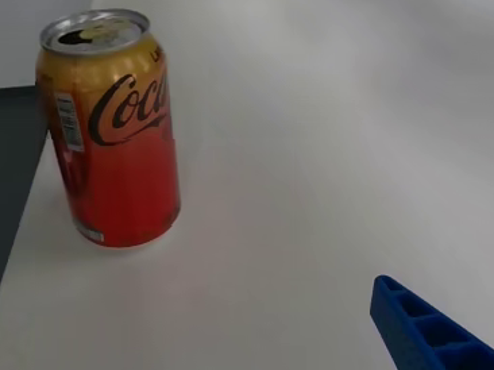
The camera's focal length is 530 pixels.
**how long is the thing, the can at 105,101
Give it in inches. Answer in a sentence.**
I'd put the can at 105,101 at 4.9 inches.

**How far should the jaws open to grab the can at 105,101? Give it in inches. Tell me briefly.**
Around 2.3 inches, I'd say.

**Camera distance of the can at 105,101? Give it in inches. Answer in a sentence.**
The depth is 9.4 inches.

